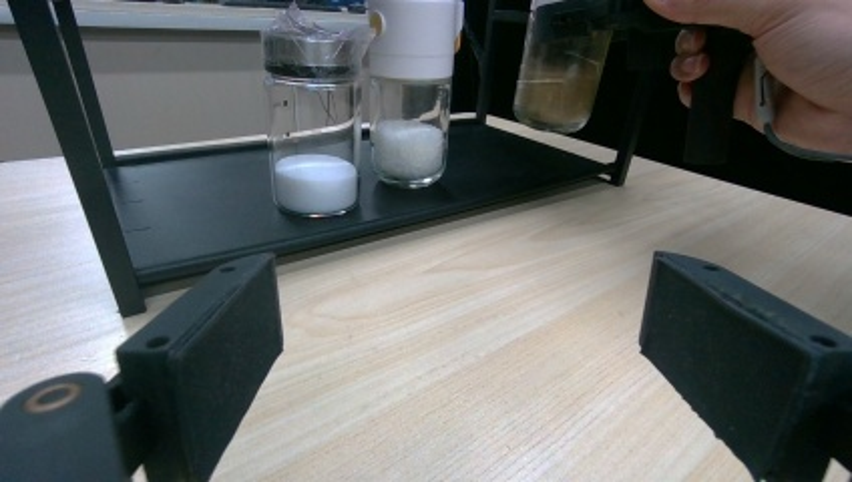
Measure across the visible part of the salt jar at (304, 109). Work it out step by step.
Physical span ~ 5.4 cm
Opposite edges: (268, 107), (361, 113)
Span in pixels = sqrt((361 - 268)**2 + (113 - 107)**2) = 93 px
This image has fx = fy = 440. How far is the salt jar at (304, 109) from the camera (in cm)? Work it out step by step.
Distance = focal length * physical span / span in pixels = 440 * 5.4 / 93 = 25.5 cm
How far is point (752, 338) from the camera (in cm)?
6.9
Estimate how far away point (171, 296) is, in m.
0.216
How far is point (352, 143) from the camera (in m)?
0.275
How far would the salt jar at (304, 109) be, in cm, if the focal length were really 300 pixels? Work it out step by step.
Distance = focal length * physical span / span in pixels = 300 * 5.4 / 93 = 17.4 cm
